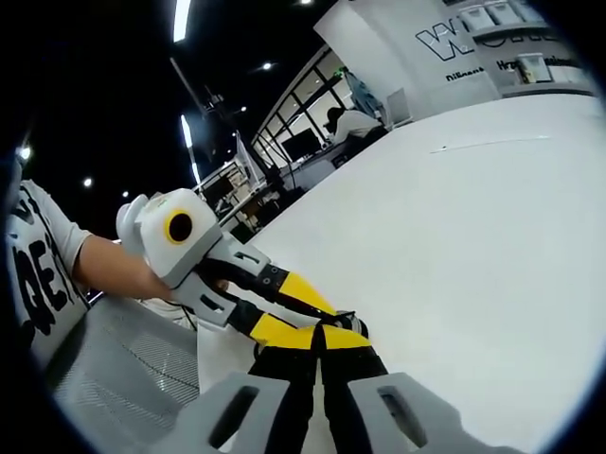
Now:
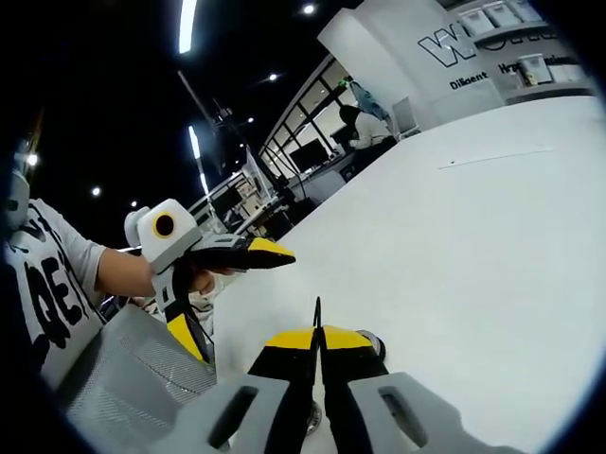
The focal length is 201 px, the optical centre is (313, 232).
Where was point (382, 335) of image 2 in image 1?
[369, 319]
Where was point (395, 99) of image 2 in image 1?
[390, 90]
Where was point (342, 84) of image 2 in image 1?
[337, 74]
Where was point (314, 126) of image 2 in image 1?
[308, 116]
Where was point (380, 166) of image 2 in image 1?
[372, 153]
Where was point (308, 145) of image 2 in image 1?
[300, 134]
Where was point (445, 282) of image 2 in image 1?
[439, 262]
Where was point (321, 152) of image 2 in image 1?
[313, 142]
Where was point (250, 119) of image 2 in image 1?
[243, 108]
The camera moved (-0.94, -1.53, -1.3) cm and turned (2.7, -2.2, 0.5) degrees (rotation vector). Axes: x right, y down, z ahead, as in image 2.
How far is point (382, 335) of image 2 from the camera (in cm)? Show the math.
Match in image 1: (369, 319)
Lens distortion: too large to triangulate
Depth by eye ≈ 15.8 cm
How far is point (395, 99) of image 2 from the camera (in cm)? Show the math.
Match in image 1: (390, 90)
Lens distortion: too large to triangulate
Depth by eye ≈ 182.0 cm
